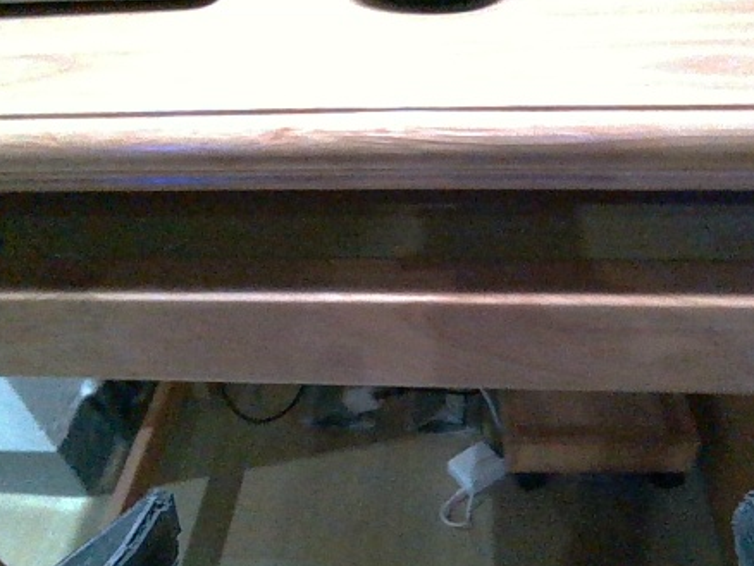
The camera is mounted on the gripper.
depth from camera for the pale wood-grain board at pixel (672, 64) Approximately 19.8 cm
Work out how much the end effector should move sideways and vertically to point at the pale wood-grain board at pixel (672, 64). 7.2 cm right, then 4.6 cm up
